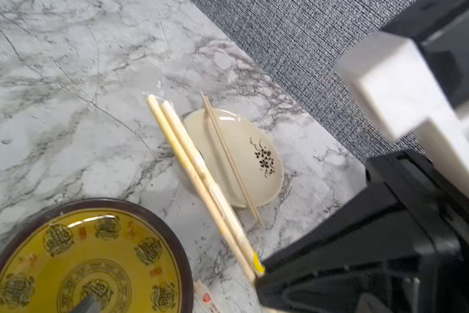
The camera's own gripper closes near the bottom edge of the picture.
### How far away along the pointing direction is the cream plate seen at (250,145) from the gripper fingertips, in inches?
12.4 inches or so.

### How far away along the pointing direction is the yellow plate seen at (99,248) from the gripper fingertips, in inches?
5.1 inches or so.

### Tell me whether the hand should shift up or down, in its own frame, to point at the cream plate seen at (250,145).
To aim directly at the cream plate seen at (250,145), the end effector must shift, in its own frame, down.

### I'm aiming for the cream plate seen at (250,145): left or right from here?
Right, as far as I can tell.

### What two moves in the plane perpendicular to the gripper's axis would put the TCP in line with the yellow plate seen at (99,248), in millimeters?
Shift 105 millimeters to the left and 108 millimeters down.

